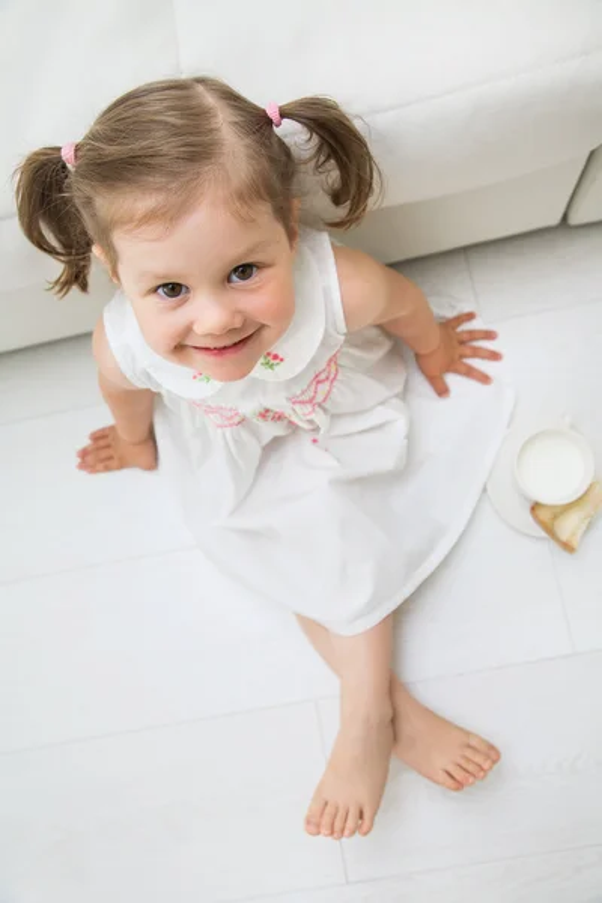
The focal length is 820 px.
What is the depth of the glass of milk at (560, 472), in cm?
107.5
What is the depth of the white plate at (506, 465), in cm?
111.7
